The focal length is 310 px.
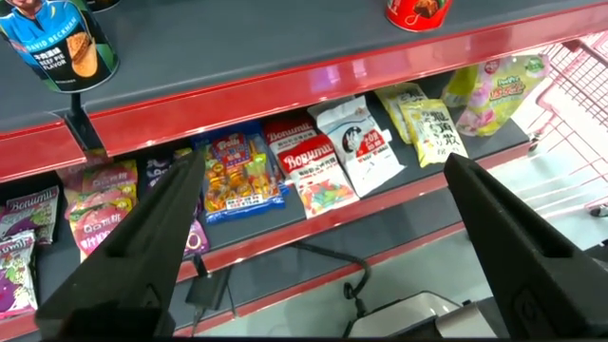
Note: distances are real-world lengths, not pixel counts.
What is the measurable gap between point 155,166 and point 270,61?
19.41 inches

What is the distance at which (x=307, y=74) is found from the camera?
12.08 inches

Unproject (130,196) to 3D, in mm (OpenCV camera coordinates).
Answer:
(-353, 38, 634)

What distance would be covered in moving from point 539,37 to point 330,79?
28.1 cm

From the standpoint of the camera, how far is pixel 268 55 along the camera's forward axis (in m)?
0.30

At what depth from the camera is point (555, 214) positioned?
4.169ft

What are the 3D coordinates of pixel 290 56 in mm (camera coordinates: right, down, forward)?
(-13, -119, 305)

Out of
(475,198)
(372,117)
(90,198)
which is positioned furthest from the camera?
(372,117)

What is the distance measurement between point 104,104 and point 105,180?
0.47 metres

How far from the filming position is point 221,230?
2.083 ft

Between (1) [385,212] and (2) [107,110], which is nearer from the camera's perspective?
(2) [107,110]

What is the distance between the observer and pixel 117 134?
27.4 centimetres

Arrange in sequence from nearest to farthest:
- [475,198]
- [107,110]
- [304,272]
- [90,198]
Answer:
[475,198]
[107,110]
[90,198]
[304,272]

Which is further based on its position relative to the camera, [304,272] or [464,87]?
[304,272]

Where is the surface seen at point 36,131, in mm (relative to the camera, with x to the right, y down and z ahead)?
(-221, -38, 256)

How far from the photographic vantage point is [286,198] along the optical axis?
26.67 inches

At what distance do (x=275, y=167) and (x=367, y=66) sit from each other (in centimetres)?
40.2

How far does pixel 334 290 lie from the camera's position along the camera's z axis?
1.06 m

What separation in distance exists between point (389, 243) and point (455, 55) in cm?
80.8

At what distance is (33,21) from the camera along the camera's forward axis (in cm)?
22.2

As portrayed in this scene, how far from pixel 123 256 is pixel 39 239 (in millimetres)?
710

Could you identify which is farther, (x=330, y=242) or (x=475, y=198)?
(x=330, y=242)

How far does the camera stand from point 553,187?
1323 mm
